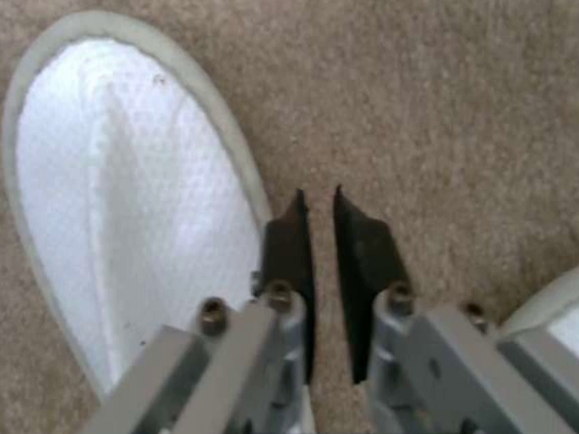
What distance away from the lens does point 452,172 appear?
135 mm

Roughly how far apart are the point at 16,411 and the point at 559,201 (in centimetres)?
28.5

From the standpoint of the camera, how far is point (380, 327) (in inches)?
3.46

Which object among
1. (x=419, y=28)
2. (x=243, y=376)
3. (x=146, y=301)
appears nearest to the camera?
(x=243, y=376)

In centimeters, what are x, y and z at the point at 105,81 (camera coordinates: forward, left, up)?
(13.5, 7.3, 4.1)

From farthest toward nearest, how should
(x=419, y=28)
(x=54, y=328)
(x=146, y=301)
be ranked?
(x=54, y=328) → (x=146, y=301) → (x=419, y=28)

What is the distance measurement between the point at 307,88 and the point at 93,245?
0.341ft

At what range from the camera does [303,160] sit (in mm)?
143

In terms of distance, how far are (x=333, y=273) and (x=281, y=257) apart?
56 mm

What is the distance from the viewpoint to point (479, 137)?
0.131 m

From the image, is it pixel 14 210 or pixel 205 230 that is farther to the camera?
pixel 14 210

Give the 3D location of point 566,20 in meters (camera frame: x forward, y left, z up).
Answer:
(0.118, -0.099, 0.053)

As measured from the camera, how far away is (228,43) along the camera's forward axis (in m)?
0.135

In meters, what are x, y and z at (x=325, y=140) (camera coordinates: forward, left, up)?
(0.140, -0.015, 0.024)

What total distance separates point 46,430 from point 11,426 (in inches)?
0.86

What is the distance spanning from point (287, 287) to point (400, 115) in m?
0.076

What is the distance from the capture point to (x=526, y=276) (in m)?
0.141

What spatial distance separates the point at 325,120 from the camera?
137 millimetres

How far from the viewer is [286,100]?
0.451 feet

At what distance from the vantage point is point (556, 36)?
0.392ft

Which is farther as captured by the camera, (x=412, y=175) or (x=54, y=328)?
(x=54, y=328)

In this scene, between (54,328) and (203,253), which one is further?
(54,328)
